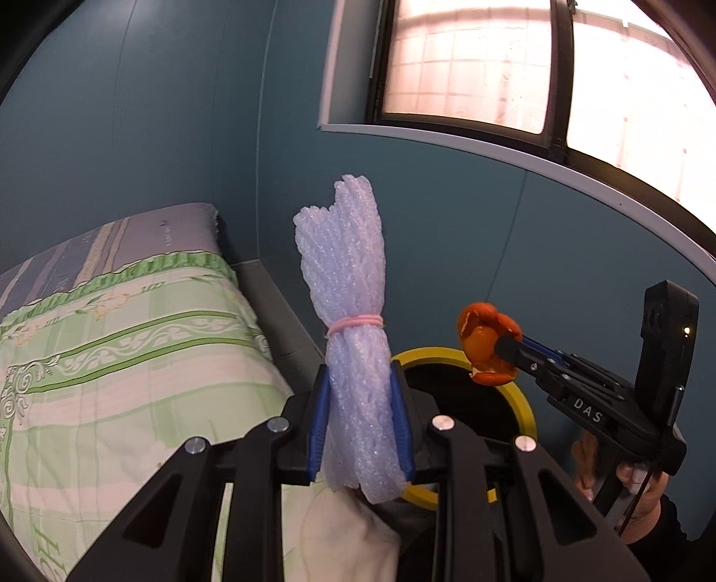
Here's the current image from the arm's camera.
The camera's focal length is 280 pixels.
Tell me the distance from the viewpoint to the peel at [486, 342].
19.9 centimetres

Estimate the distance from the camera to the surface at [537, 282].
34.8 centimetres

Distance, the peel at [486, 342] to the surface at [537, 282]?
23.2 centimetres

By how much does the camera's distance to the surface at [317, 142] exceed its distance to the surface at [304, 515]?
54.0 centimetres

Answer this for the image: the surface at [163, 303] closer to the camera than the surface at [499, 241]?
no

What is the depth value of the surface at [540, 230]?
32.2 centimetres

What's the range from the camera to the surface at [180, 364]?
36.8 centimetres

